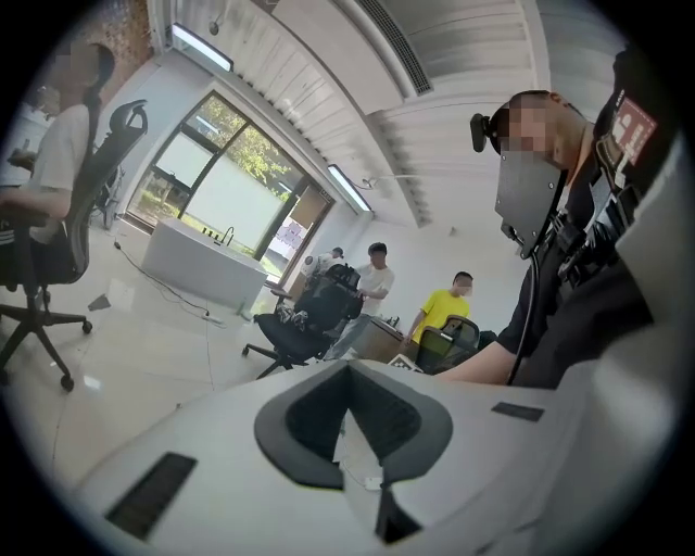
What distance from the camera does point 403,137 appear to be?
2612 mm

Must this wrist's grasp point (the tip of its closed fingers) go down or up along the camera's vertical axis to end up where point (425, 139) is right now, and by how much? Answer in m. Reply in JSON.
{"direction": "up", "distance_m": 2.556}

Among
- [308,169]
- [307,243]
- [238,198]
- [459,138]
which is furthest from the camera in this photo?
[307,243]

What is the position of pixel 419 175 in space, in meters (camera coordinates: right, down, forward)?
(1.427, -2.108, 3.066)

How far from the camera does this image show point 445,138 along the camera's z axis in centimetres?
213.0

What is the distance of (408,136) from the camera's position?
8.260 feet

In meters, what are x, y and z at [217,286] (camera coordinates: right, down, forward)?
(-2.369, 0.225, 2.380)

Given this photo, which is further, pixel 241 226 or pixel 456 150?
pixel 241 226

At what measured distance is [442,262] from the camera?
175.53 inches

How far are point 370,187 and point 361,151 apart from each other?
0.966m

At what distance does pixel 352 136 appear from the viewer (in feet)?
10.506

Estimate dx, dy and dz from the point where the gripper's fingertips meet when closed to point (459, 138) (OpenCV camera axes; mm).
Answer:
(1774, -2313, 1860)

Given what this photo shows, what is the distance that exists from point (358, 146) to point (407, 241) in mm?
3290

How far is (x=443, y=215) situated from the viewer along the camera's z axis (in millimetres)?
4194

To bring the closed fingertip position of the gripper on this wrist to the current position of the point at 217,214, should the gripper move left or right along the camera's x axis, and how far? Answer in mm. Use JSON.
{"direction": "left", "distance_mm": 3844}

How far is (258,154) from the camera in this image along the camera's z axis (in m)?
3.861

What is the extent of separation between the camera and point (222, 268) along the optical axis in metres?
2.363

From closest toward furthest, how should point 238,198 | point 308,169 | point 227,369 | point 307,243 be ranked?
point 227,369 → point 238,198 → point 308,169 → point 307,243

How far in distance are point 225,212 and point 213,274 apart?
2704 millimetres

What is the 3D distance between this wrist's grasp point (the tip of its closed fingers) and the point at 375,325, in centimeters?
429.0

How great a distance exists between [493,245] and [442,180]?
241.0 cm

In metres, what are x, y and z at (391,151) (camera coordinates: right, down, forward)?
(0.853, -2.723, 3.105)

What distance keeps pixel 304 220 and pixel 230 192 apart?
262.1 centimetres

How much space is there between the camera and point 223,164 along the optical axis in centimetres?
331.2

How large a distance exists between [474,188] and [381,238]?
142.42 inches

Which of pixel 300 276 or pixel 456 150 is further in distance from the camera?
pixel 300 276

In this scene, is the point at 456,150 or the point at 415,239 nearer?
the point at 456,150
